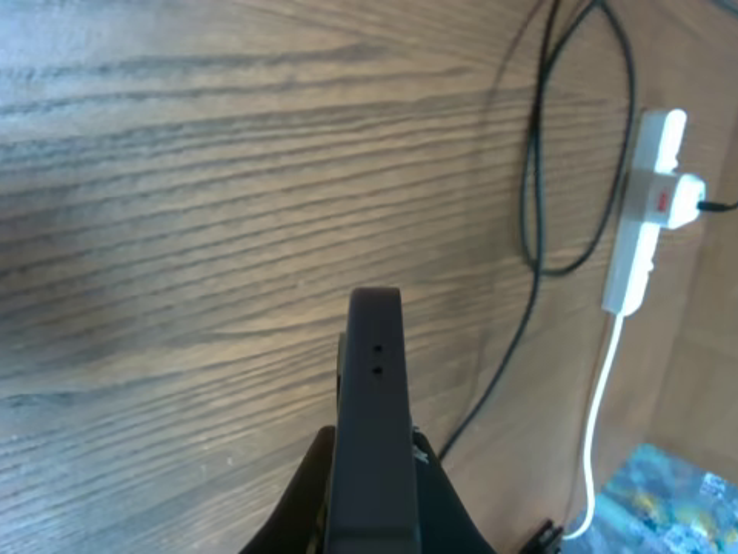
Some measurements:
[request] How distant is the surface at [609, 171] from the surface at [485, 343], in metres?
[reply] 0.211 m
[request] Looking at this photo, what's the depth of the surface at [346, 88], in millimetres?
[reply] 220 mm
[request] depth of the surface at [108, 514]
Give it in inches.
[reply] 7.7 in
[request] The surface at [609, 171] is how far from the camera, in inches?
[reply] 17.7 in
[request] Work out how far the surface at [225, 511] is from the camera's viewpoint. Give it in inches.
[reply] 9.4 in
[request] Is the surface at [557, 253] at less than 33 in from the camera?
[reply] yep
